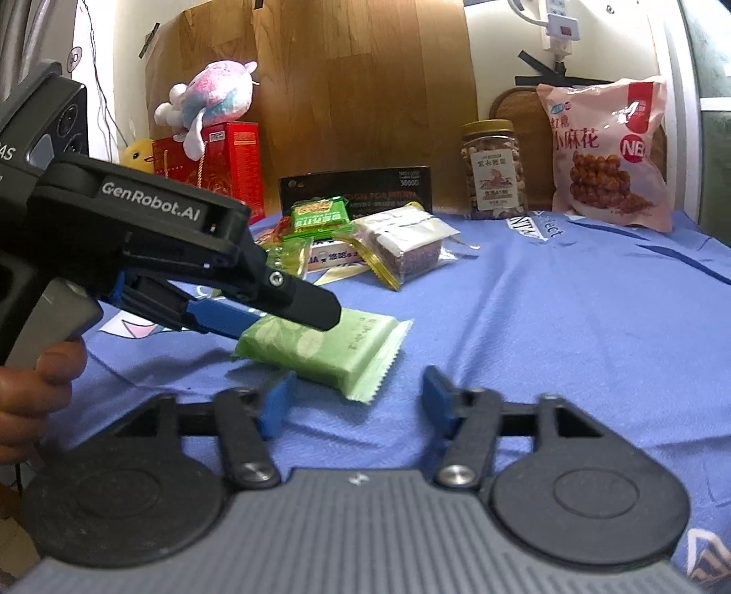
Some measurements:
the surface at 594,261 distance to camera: 0.262 meters
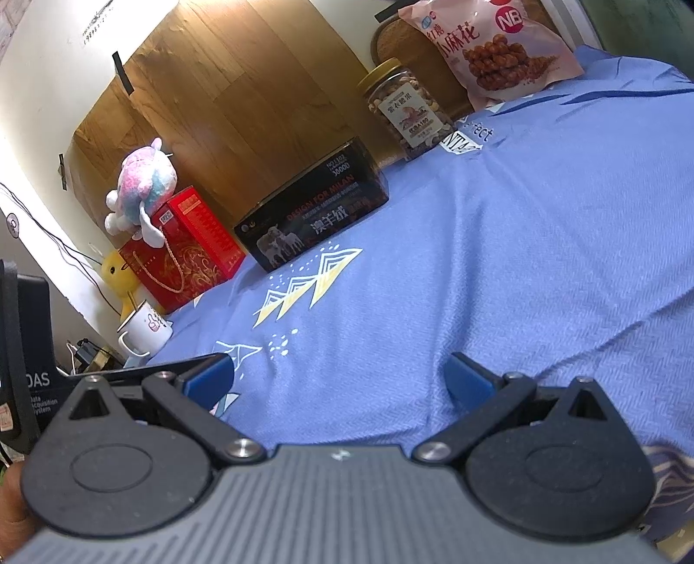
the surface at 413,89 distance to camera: 0.409 meters
